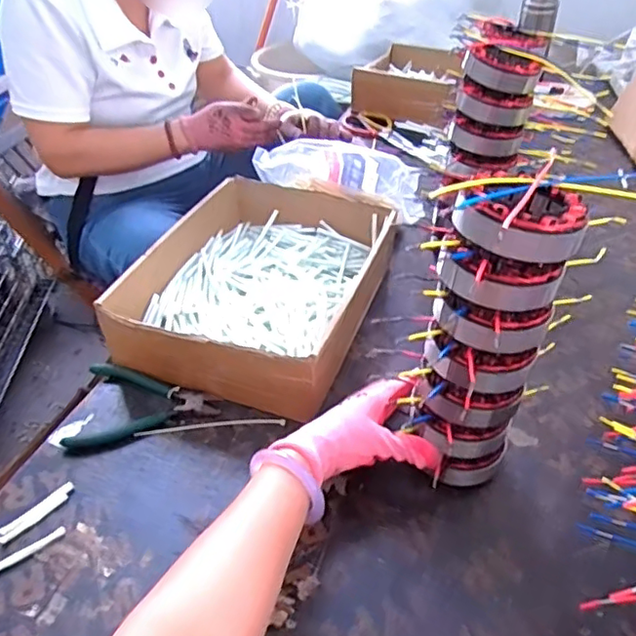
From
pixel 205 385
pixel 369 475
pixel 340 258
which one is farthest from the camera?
pixel 340 258

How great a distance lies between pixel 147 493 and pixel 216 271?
0.30 m

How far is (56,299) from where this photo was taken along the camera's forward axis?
154.3 centimetres

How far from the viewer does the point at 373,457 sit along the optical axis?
0.50 meters

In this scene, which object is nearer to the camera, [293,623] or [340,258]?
[293,623]

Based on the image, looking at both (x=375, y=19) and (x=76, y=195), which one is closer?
(x=76, y=195)

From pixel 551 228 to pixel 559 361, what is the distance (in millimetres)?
333

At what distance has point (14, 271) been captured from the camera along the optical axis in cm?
132.9

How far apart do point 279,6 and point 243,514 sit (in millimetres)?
1850

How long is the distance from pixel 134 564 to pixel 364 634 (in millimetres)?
191

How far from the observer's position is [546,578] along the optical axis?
477mm

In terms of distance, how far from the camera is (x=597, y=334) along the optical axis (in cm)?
69.9

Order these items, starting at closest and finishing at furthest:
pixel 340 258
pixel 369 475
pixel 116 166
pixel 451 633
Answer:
pixel 451 633 < pixel 369 475 < pixel 340 258 < pixel 116 166

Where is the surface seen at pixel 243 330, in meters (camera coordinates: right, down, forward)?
(-0.082, 0.013, 0.645)

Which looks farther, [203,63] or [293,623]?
[203,63]

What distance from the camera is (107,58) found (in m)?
0.91

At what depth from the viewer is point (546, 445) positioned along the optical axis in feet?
1.90

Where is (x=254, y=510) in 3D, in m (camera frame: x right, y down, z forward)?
(-0.044, 0.133, 0.407)

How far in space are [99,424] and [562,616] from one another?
1.479 ft

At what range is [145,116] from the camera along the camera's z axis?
1020 millimetres

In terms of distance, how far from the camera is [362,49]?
57.24 inches

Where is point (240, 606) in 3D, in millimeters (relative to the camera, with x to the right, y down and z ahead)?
(-46, 173, 353)

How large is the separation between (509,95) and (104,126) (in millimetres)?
640
